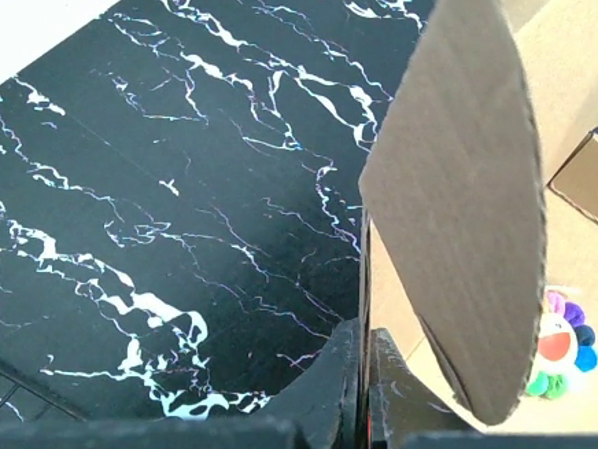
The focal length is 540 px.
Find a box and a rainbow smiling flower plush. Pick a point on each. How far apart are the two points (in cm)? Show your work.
Box: pixel (484, 143), depth ≈ 6.6 cm
Rainbow smiling flower plush: pixel (567, 354), depth ≈ 35.1 cm
Offset in the image plane ≈ 13.3 cm
Depth offset = 35.1 − 6.6 = 28.5 cm
Straight-line distance = √(offset in the image plane² + depth offset²) = √(13.3² + 28.5²) = 31.5 cm
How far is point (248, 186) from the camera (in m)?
0.365
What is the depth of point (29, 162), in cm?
33.7
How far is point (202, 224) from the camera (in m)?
0.348
